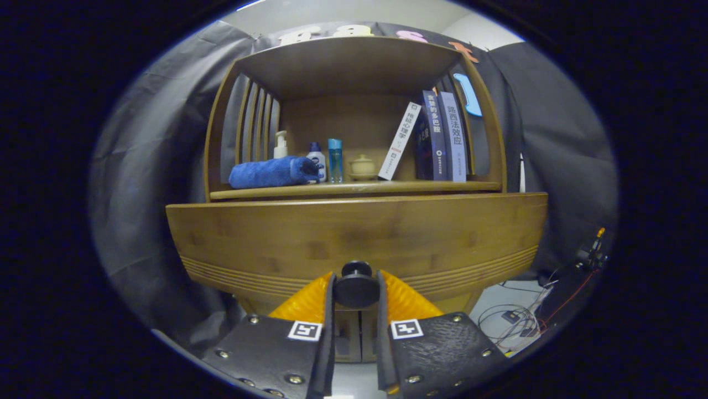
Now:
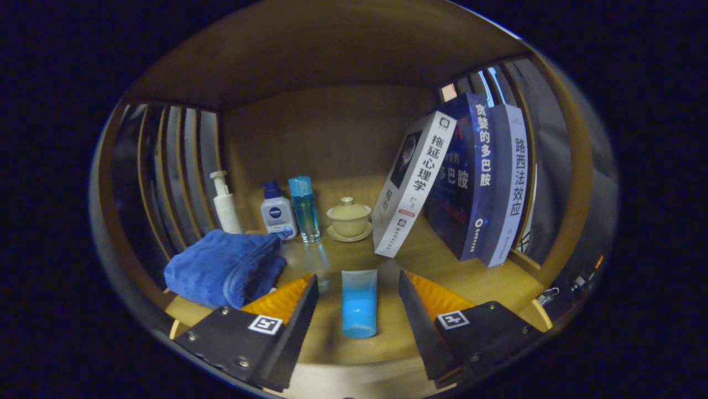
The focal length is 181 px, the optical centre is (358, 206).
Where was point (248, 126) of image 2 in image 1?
[301, 112]
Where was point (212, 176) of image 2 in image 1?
[277, 134]
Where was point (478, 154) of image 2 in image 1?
[430, 117]
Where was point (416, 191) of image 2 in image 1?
[400, 138]
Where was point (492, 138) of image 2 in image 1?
[438, 109]
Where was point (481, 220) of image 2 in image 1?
[440, 151]
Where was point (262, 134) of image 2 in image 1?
[310, 118]
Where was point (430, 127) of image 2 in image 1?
[406, 109]
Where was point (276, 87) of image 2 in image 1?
[323, 90]
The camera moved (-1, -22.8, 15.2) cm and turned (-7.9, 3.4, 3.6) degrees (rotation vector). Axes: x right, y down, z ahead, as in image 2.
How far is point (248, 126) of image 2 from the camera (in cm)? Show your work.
Same point in image 1: (301, 112)
Lens distortion: too large to triangulate
Estimated depth ≈ 31.5 cm
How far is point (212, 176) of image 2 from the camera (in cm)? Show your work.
Same point in image 1: (277, 134)
Lens distortion: too large to triangulate
Estimated depth ≈ 25.4 cm
